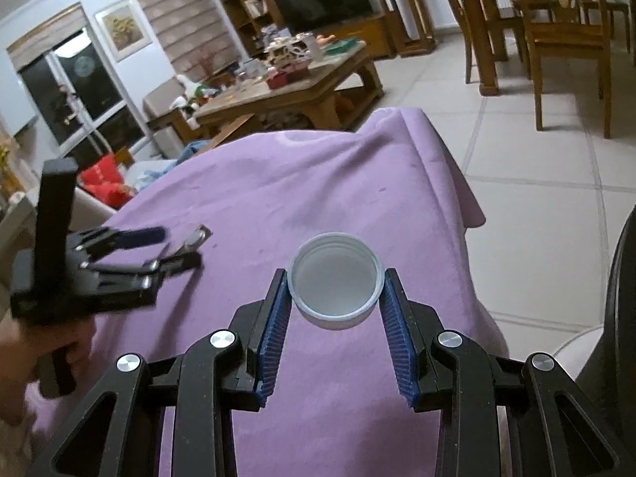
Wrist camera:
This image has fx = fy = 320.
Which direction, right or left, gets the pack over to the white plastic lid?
Right
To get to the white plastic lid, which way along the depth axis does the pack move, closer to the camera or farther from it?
Closer
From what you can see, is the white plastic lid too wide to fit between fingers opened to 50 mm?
No
